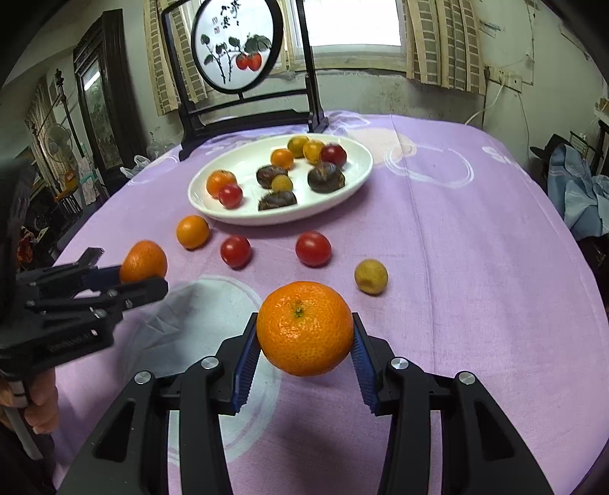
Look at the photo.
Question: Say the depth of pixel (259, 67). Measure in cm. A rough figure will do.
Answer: approx. 35 cm

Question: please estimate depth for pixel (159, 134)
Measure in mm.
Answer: approx. 1218 mm

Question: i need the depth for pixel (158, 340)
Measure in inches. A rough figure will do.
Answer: approx. 7 in

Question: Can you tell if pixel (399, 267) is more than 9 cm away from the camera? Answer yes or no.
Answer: yes

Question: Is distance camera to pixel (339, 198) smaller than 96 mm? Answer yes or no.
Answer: no

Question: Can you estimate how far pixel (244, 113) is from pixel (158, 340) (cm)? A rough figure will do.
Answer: approx. 124 cm

